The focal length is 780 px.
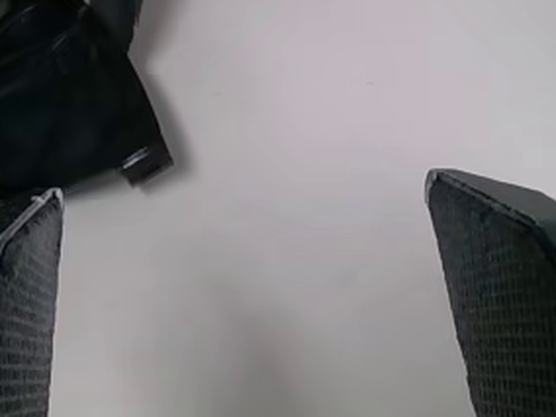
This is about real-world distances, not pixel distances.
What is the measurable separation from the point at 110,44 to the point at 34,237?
0.144 m

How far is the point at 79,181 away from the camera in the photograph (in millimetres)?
204

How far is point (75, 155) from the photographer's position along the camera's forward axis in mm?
202

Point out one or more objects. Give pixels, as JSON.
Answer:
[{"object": "glasses", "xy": [40, 100]}]

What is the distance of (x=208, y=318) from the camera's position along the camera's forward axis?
7.69 inches

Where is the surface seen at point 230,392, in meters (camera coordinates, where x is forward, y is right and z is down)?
(0.184, -0.012, 0.043)

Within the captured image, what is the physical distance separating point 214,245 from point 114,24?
7.5 cm

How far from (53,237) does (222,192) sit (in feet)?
0.414

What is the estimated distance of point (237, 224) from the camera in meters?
0.215

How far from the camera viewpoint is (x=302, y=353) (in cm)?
19.2

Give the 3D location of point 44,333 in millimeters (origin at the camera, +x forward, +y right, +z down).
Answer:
(86, -27, 14)

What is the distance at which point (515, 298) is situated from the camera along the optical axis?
82mm

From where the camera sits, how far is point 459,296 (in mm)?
99

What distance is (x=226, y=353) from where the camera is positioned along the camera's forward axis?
19.0 cm
